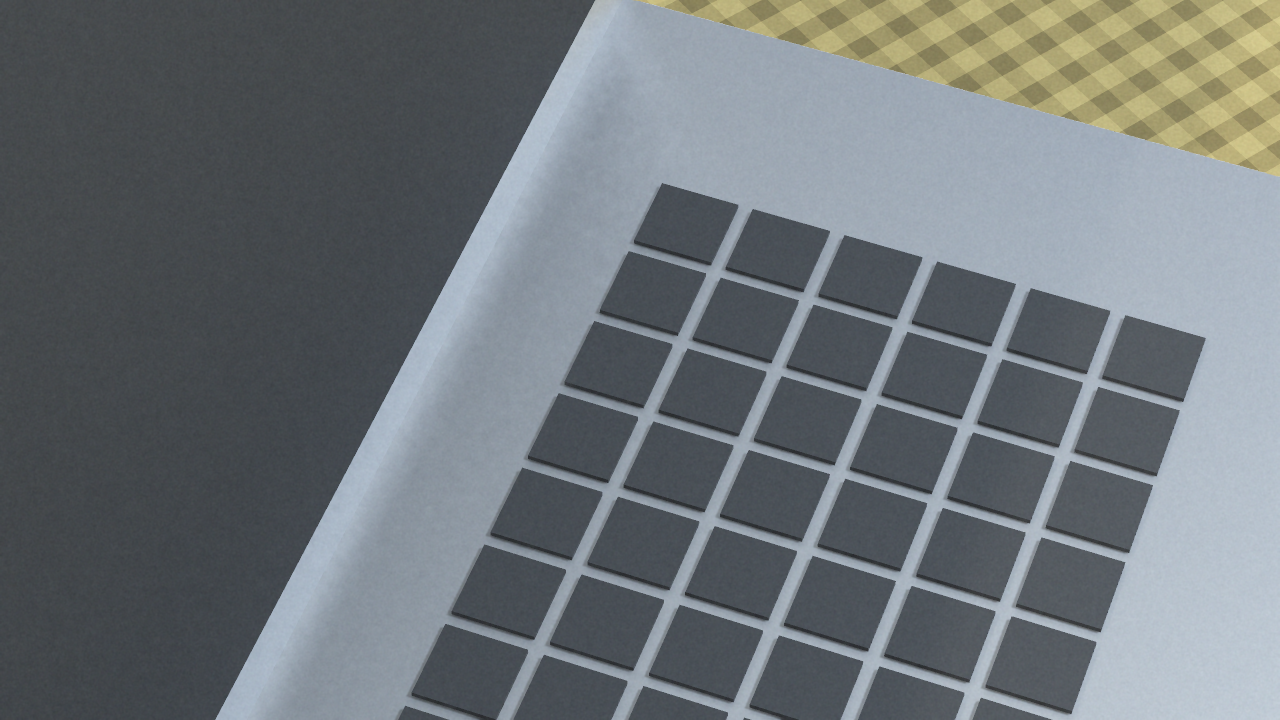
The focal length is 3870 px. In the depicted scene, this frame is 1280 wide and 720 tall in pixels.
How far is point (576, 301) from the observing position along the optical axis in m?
0.746

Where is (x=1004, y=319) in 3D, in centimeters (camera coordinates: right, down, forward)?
(7.0, -0.8, 74.5)

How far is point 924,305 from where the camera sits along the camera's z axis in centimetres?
74.6

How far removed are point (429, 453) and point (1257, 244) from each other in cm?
16.9

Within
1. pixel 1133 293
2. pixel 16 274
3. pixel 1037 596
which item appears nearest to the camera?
pixel 16 274

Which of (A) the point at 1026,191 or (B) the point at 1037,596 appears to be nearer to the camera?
(B) the point at 1037,596

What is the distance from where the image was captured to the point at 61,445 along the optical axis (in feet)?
2.046

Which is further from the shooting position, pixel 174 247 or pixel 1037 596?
pixel 1037 596

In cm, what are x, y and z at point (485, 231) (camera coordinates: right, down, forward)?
(-3.0, -2.5, 75.1)

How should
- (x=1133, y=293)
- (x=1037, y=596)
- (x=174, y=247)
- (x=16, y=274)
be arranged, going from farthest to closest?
(x=1133, y=293)
(x=1037, y=596)
(x=174, y=247)
(x=16, y=274)

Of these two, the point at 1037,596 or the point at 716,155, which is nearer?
the point at 1037,596

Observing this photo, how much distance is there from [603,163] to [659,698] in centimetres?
12.9

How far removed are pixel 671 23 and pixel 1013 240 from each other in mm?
88

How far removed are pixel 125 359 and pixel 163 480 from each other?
0.025 m

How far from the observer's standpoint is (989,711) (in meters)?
0.686

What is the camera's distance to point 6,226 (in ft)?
1.985

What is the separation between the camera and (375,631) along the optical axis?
2.285 ft

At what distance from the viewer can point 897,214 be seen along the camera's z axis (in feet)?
2.499

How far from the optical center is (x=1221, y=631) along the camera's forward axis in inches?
27.53

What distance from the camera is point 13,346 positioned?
1.999 ft

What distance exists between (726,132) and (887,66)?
1.86 inches

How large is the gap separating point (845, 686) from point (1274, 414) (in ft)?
0.344

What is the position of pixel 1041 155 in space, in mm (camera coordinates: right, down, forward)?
(80, -41, 772)
